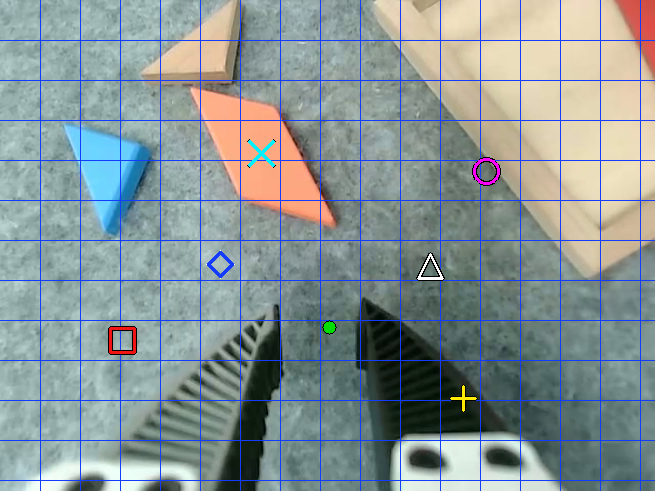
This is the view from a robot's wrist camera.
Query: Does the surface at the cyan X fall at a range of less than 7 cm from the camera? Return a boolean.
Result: false
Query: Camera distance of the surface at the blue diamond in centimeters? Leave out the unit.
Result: 16.8
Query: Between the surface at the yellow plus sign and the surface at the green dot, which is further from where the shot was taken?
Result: surface at the green dot
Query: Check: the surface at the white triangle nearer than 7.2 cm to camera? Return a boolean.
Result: false
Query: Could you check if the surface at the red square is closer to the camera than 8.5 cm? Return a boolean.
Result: false
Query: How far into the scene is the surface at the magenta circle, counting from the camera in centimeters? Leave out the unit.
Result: 16.3
